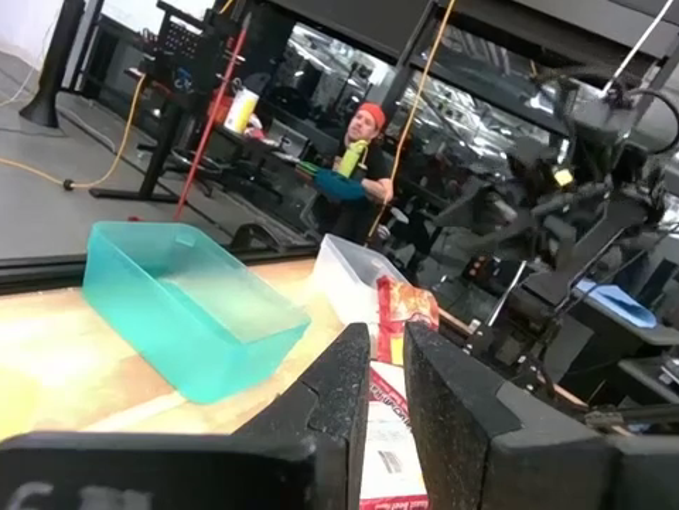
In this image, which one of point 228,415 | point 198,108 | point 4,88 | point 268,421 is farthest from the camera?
point 4,88

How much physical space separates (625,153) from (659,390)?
0.665 metres

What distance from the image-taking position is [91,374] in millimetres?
326

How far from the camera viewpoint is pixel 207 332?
1.104 ft

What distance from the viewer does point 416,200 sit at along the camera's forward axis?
3488 mm

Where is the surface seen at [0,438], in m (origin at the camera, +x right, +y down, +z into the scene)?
(-0.165, 0.089, 0.221)

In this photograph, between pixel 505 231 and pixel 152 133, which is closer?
pixel 505 231

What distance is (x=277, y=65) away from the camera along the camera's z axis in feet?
11.380

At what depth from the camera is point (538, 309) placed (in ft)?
2.242

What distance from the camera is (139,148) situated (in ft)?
10.655

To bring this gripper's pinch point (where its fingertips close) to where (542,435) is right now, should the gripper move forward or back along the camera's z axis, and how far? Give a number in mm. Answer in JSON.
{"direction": "back", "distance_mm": 53}

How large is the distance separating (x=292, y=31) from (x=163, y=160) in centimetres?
147.8

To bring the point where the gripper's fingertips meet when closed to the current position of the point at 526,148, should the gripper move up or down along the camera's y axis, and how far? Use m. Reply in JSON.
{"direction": "up", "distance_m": 0.139}

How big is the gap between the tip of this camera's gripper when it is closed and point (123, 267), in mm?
318

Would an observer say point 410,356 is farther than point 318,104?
No

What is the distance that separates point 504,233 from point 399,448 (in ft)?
0.845

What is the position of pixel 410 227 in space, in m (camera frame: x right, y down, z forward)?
(0.549, -0.211, 3.532)

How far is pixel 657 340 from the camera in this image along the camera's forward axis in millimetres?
1002

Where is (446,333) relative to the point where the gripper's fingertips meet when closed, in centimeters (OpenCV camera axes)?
(16.4, 10.8, 63.8)

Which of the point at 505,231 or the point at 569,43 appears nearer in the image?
the point at 505,231

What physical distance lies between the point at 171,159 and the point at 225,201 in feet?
1.498

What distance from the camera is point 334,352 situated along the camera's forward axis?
3.40 inches

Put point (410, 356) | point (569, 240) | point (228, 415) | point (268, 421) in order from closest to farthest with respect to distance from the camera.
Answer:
point (268, 421)
point (410, 356)
point (228, 415)
point (569, 240)

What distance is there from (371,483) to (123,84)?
3.849 meters

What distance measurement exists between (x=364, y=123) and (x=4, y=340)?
2.233m

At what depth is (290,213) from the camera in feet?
10.537

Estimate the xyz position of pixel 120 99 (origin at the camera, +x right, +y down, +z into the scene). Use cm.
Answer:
(-167.8, -118.8, 350.9)
